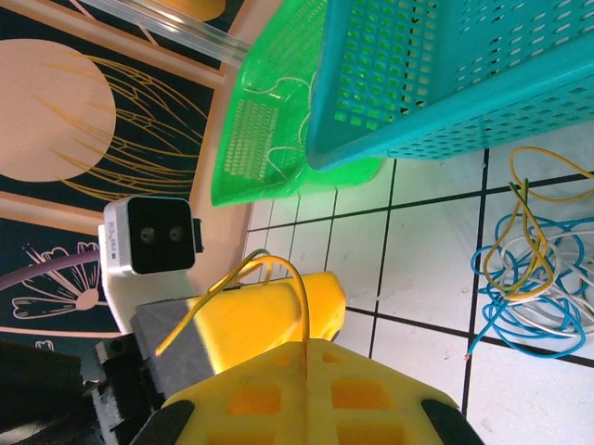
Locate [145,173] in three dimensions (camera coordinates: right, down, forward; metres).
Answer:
(-0.293, -0.102, 0.707)

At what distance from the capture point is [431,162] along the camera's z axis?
313 millimetres

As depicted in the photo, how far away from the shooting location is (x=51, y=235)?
631 millimetres

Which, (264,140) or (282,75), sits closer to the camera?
(282,75)

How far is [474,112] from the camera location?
0.151 meters

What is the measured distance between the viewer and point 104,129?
67.9 centimetres

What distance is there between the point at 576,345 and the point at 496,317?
40 millimetres

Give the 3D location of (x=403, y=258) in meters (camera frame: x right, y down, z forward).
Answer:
(0.093, 0.028, 0.318)

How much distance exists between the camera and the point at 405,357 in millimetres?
292

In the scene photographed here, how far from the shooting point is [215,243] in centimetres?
75.7

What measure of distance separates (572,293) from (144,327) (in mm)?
218

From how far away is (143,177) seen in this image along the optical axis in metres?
0.705

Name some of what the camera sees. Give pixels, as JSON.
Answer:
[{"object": "yellow cable", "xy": [302, 297]}]

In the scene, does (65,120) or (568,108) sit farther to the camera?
(65,120)

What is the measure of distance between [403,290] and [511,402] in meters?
0.115

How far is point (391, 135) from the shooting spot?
195 mm

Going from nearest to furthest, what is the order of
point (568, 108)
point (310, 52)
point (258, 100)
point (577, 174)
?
point (568, 108) → point (577, 174) → point (310, 52) → point (258, 100)

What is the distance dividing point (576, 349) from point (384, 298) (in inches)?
6.06
